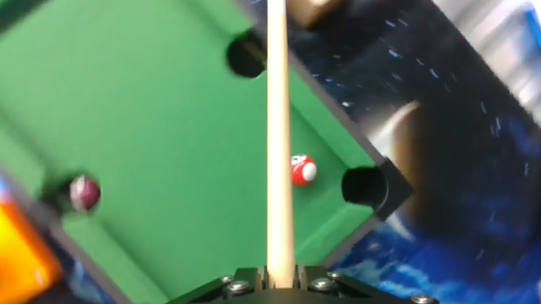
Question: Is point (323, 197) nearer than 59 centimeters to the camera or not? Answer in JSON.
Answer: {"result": true}

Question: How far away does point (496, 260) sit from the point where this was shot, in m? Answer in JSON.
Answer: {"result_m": 0.439}

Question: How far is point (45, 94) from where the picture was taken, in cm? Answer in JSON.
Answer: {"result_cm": 34.5}

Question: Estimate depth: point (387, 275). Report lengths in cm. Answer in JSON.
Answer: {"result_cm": 42.6}

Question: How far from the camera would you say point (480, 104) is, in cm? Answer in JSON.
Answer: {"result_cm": 44.2}

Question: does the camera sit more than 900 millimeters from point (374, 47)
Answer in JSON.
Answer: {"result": false}

